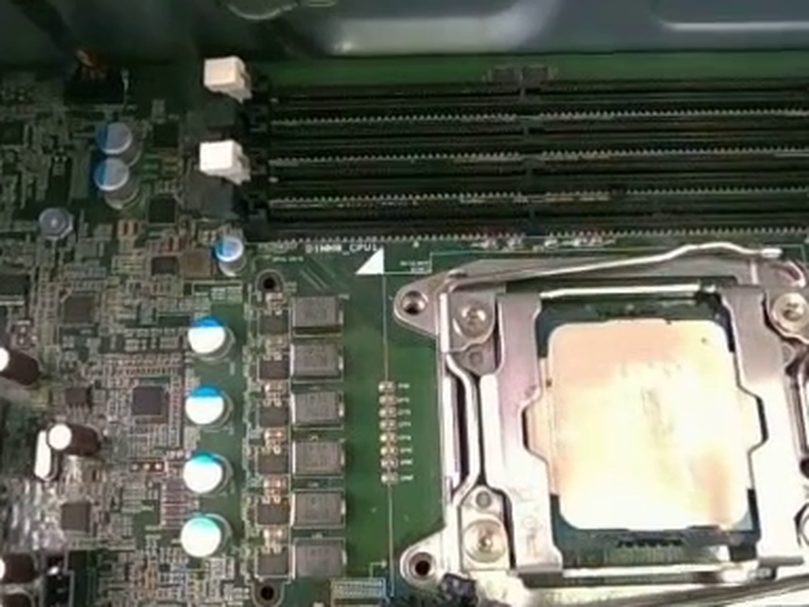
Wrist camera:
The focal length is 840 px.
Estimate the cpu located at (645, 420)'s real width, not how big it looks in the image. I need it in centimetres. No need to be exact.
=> 5 centimetres
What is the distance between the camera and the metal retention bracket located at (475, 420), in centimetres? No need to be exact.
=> 18 centimetres
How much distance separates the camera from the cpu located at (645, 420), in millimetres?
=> 172 millimetres
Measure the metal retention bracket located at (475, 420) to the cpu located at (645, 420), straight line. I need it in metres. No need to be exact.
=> 0.04 metres
